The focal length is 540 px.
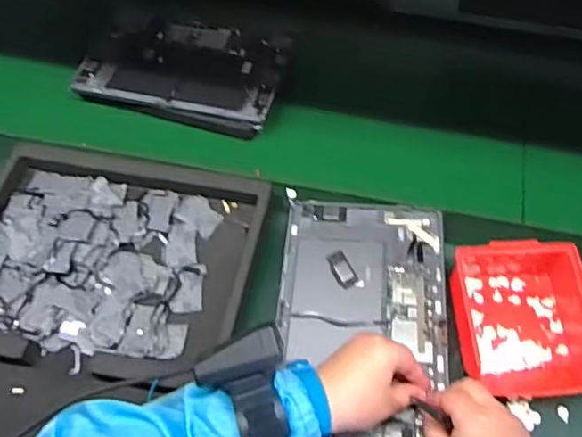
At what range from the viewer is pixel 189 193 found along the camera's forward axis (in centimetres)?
60.8

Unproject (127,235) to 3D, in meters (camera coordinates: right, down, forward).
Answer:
(-0.168, 0.017, 0.580)

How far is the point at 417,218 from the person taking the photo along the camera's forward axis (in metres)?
0.573

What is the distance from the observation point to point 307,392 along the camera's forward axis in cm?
41.6

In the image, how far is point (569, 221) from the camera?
58.2cm

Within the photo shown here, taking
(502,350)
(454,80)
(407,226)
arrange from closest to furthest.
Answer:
(502,350), (407,226), (454,80)

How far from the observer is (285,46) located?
0.707 meters

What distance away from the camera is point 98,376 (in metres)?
0.514

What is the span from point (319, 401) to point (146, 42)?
1.758 feet

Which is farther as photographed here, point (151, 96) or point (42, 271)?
point (151, 96)

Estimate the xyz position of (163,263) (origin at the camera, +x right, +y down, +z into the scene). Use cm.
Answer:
(-12.8, 4.5, 57.0)

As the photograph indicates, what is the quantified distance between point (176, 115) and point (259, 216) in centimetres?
19.6

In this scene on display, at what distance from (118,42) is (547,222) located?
0.592m

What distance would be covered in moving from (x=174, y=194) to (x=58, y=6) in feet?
2.971

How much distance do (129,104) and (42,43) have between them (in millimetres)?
755

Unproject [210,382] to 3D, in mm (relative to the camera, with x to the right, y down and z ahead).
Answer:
(-60, 125, 429)

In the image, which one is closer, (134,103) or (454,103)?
(134,103)

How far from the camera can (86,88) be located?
0.689 m

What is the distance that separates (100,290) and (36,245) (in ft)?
0.281

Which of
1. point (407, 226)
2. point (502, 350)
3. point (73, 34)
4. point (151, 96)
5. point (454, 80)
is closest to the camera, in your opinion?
point (502, 350)

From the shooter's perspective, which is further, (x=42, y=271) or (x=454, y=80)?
(x=454, y=80)

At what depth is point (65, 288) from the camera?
555 mm

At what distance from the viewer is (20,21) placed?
125.8 cm
